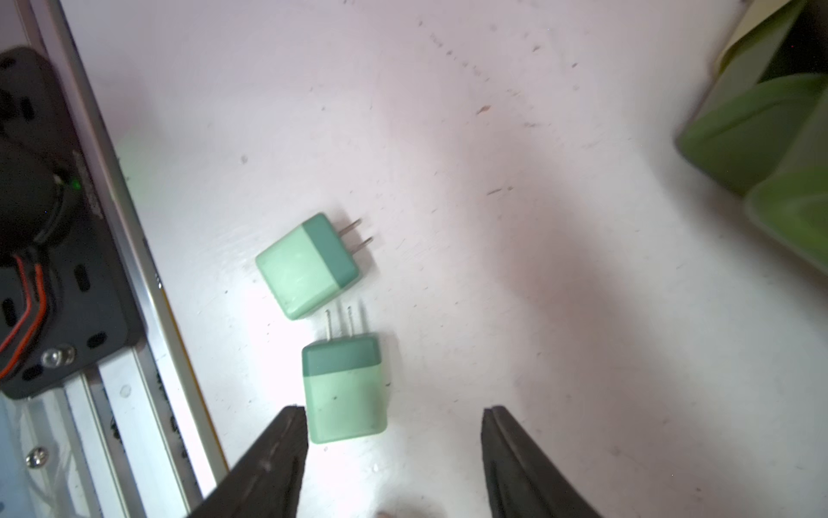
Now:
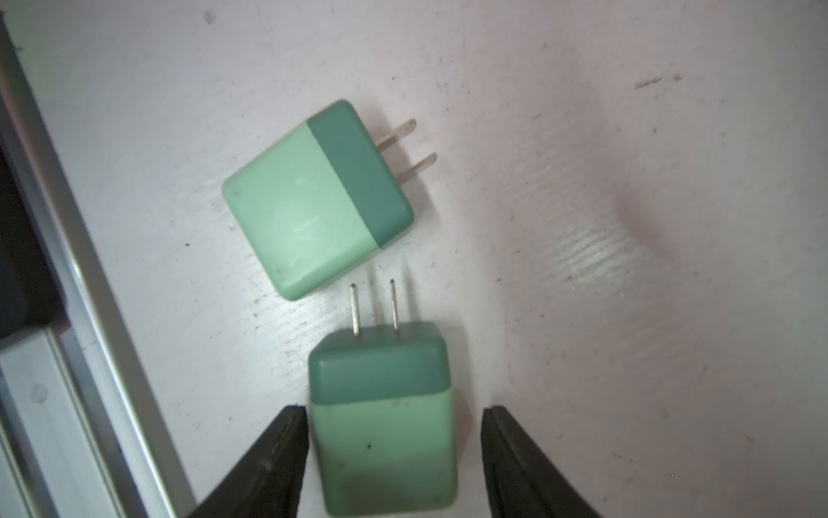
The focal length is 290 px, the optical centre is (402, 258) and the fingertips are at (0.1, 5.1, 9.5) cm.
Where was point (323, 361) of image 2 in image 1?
[310, 351]
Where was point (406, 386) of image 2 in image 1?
[356, 363]
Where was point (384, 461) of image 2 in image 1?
[344, 406]
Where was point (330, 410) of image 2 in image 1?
[314, 378]
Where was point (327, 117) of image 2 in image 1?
[312, 221]
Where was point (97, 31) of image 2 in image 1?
[177, 168]
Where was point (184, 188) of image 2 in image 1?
[225, 258]
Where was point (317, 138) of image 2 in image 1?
[307, 233]
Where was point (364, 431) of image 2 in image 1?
[333, 389]
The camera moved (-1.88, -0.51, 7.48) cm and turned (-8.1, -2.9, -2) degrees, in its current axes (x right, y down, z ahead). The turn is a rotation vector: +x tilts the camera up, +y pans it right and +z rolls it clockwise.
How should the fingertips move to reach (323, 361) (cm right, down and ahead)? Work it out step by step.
Same point in image 1: (310, 351)
Lens distortion: small
Without the rotation = (310, 351) rotated by (8.1, 2.9, 2) degrees = (326, 304)
Disparity in y = 304 − 361 = -57 px
Pixels from centre = 304 − 258 = 46 px
Depth = (focal length × move down − pixels from centre × move ahead) / disparity = (290 × (-0.51) − 46 × 7.48) / (-57) = (-147.9 − 344.08) / (-57) = -491.98 / (-57) = 8.6 cm
Right of the camera ≈ -2.4 cm
Down from the camera ≈ 2.8 cm
From the fingertips = (right, down, depth) − fingertips = (-2.4, 2.8, 8.6) − (0.1, 5.1, 9.5) = (-2.5, -2.3, -0.9) cm
Between the fingers? no
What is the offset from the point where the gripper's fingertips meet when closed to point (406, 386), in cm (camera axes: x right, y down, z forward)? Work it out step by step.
Same point in image 1: (356, 363)
Lens distortion: small
Without the rotation = (356, 363) rotated by (8.1, 2.9, 2) degrees = (370, 317)
Disparity in y = 317 − 386 = -69 px
Pixels from centre = 317 − 258 = 59 px
Depth = (focal length × move down − pixels from centre × move ahead) / disparity = (290 × (-0.51) − 59 × 7.48) / (-69) = (-147.9 − 441.32) / (-69) = -589.22 / (-69) = 8.5 cm
Right of the camera ≈ 0.1 cm
Down from the camera ≈ 3.5 cm
From the fingertips = (right, down, depth) − fingertips = (0.1, 3.5, 8.5) − (0.1, 5.1, 9.5) = (0.0, -1.6, -1.0) cm
Between the fingers? no
